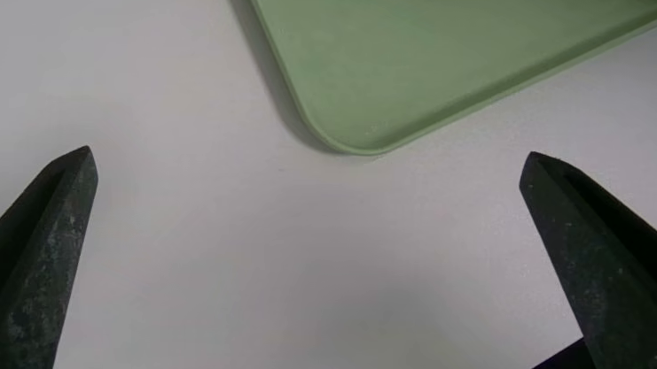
Question: Am I right that pixel (382, 35) is closer to the camera than pixel (113, 307), or not?
A) No
B) Yes
Answer: A) No

Question: Am I right that pixel (354, 120) is closer to the camera than pixel (97, 115), or not?
A) No
B) Yes
Answer: A) No

Question: Am I right that pixel (397, 363) is closer to the camera than pixel (138, 346), or not?
A) Yes
B) No
Answer: B) No

Question: How far into the scene is pixel (192, 73), counting from the camera?
A) 462 mm
B) 148 mm
C) 262 mm
Answer: C) 262 mm

Question: How distant is pixel (397, 363) from pixel (382, 35)?
A) 77 mm
B) 351 mm
C) 36 mm
D) 165 mm
Answer: D) 165 mm

Question: Judging from the image, how far is pixel (97, 115) from pixel (354, 120)?
A) 62 mm
B) 122 mm
C) 32 mm
D) 16 mm
Answer: B) 122 mm

